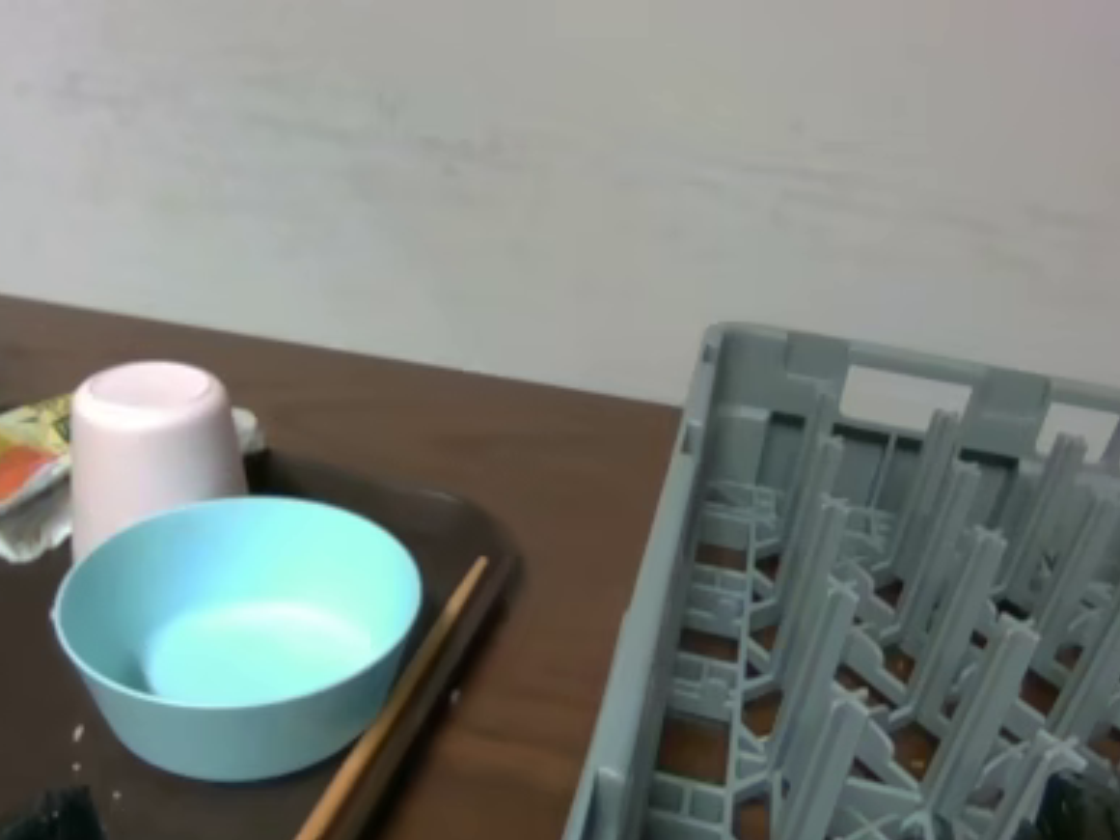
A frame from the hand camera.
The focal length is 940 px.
[request] If you had to point to where the small bowl at [238, 609] isn't, would you point right or left of centre? Format: JSON
[reply] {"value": "right"}
[request] If this photo were printed on thin paper and viewed from the front, which side would the small bowl at [238, 609] be on, left or right? Format: JSON
[reply] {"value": "left"}
